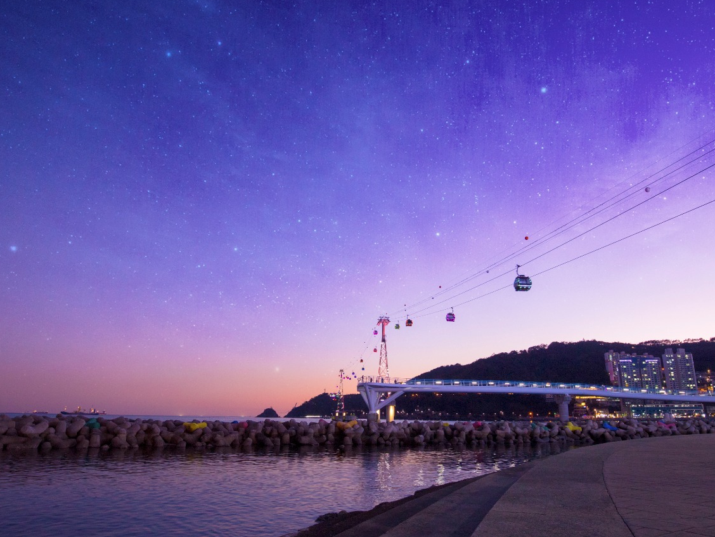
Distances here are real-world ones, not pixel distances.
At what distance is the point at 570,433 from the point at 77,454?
131ft

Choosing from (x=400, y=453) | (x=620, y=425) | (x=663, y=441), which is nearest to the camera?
(x=663, y=441)

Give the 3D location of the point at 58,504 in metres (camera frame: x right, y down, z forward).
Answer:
(-7.17, 5.68, 11.75)

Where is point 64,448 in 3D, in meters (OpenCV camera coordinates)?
(-15.54, 9.58, 26.03)

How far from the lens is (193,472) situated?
58.7ft

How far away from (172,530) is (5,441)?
21.2m

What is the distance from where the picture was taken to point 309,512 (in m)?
11.5

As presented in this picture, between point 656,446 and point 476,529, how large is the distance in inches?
623

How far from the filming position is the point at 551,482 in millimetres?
8075

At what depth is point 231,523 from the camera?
1022 cm

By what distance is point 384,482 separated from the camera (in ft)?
55.3

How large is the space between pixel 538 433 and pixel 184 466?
31069 millimetres

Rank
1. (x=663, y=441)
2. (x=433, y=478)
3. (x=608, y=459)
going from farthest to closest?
(x=663, y=441) → (x=433, y=478) → (x=608, y=459)

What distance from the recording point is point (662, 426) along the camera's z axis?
1794 inches

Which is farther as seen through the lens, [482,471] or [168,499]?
[482,471]

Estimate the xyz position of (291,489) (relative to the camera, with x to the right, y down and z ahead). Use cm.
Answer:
(-198, 666, 1485)

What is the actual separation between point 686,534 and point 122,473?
17.3 m

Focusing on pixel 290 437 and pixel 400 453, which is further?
pixel 290 437

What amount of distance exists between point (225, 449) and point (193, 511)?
1824cm

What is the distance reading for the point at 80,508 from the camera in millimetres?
11413

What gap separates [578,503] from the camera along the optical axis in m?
6.10

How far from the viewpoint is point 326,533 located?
8.23m

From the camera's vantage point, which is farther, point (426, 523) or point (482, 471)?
point (482, 471)
